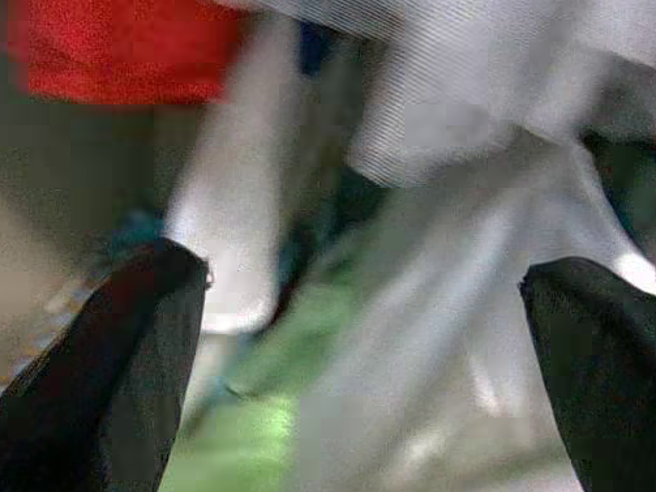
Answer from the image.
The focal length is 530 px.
camera to the spot at (114, 402) longer than camera to the spot at (218, 364)? Answer yes or no. -> no
Can you measure the spot at (258, 118) to the spot at (424, 403) (millimeters)? Number only. -> 157
Guess how far the spot at (595, 430) is from the lens. Measure in millimeters. Number only. -> 78
Is the spot at (304, 424) or the spot at (424, 403) the nearer one? -> spot at (424, 403)
I'd like to know the distance between the spot at (595, 430) and the spot at (114, 402). Measure in millimeters. Number only. -> 67
